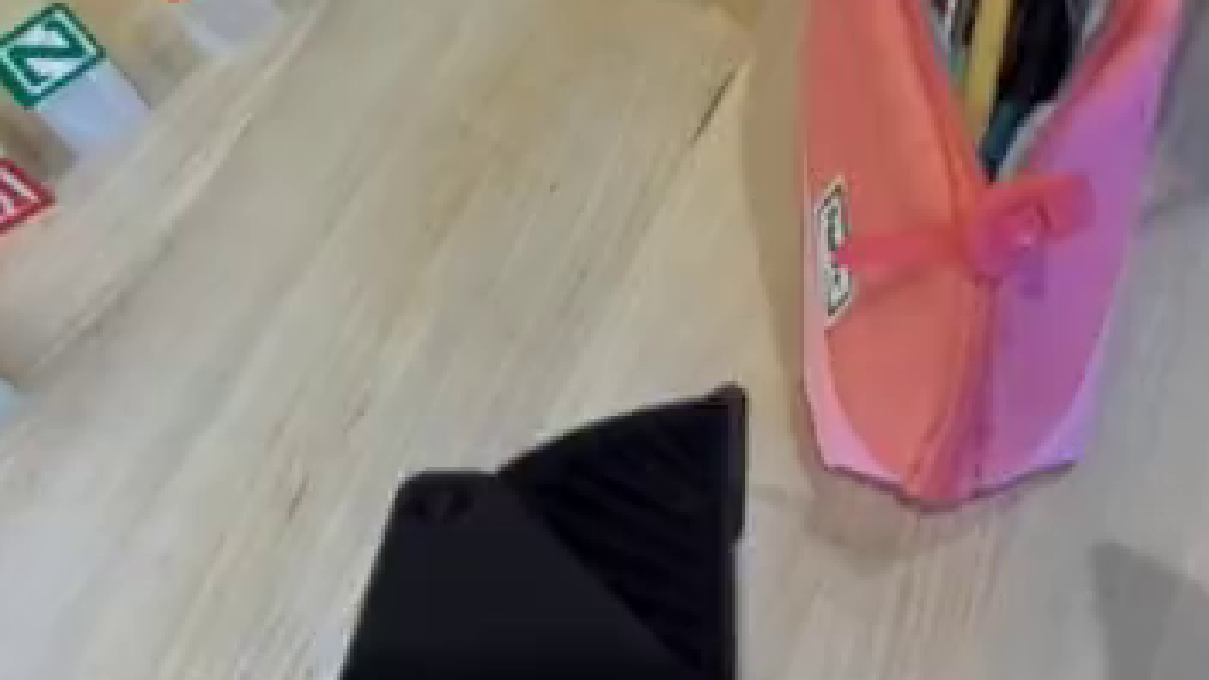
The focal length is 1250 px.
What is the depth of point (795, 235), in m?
0.388
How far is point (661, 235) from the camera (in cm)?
38.9
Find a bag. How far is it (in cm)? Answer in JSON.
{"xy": [966, 235], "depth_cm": 28.2}
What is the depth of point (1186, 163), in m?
0.394
